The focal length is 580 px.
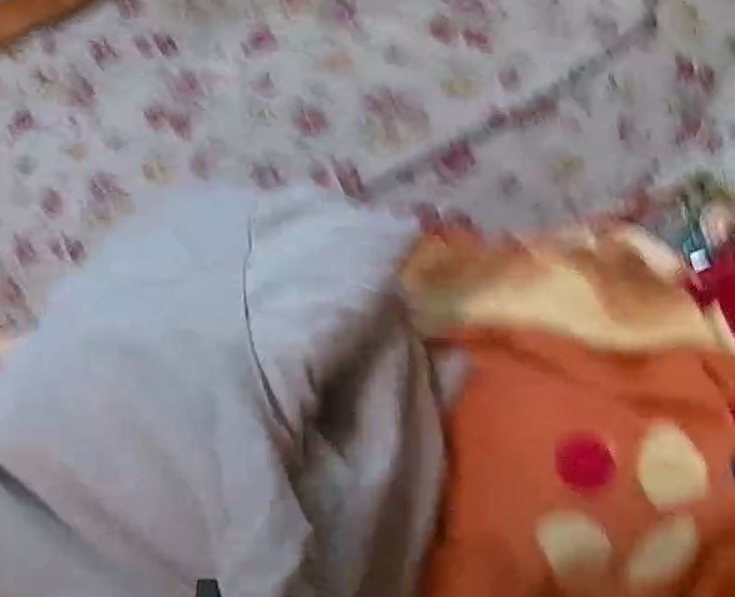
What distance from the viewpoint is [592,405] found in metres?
0.232

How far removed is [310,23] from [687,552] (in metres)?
0.459

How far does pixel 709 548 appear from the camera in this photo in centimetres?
14.3

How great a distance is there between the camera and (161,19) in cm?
46.7

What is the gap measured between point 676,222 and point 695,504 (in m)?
0.214

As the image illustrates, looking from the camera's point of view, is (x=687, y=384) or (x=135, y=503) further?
(x=687, y=384)

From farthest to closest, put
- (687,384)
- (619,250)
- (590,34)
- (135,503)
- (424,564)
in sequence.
(590,34), (619,250), (687,384), (424,564), (135,503)

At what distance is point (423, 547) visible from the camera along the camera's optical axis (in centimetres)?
18.1

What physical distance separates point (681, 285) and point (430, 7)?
30.2cm

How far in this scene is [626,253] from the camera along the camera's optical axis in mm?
282

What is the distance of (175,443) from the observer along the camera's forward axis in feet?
0.410

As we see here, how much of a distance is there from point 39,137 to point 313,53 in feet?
0.899

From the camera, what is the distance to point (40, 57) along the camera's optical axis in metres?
0.481

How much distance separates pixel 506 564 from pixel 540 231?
0.303 meters

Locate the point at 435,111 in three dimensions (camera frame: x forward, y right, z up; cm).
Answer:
(42.1, 5.6, 14.3)

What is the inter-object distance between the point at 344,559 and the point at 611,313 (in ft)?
0.639

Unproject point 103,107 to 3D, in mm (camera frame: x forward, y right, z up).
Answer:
(481, -229, 192)

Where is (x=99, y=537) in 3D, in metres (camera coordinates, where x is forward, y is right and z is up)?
(0.116, -0.062, -0.055)

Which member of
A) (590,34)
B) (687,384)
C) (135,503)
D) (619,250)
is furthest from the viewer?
(590,34)

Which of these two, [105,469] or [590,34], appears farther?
[590,34]

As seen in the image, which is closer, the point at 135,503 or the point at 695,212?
the point at 135,503

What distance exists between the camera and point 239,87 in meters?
0.457

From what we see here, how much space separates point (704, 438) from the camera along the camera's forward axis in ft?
0.654
